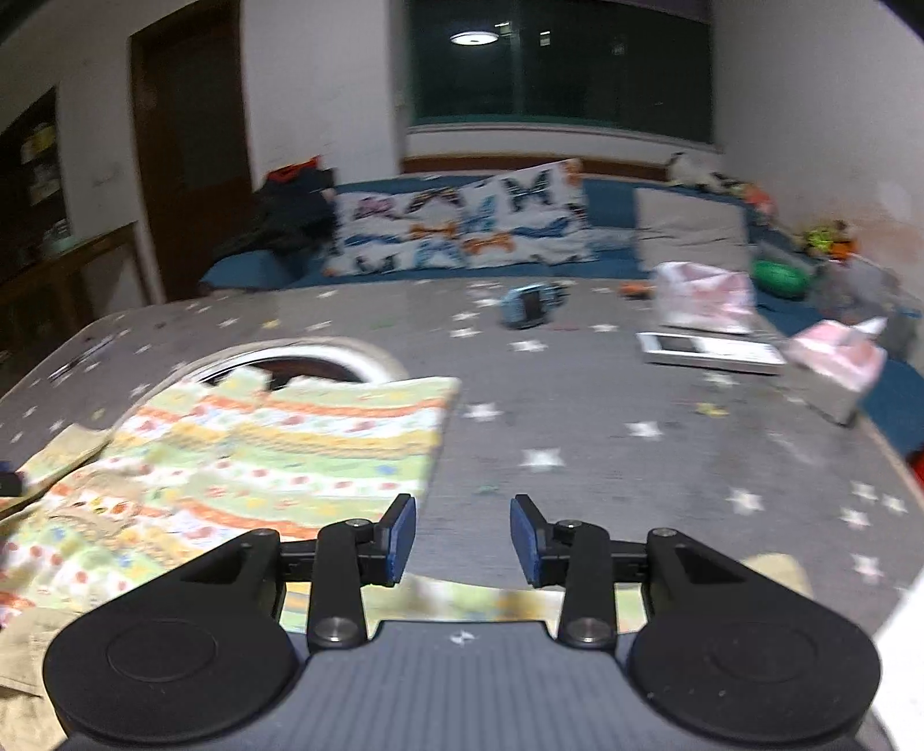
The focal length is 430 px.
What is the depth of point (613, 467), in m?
0.273
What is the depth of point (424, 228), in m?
1.789
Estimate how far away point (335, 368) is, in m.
0.410
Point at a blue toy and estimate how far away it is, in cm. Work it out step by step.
Location: (529, 304)
Opposite edges: (530, 285), (538, 325)
Apparent size = √((538 − 530)² + (325 − 285)²) = 41 px
Physical size ≈ 4.5 cm
Depth = focal length × physical size / apparent size = 430 × 4.5 / 41 = 47.2 cm
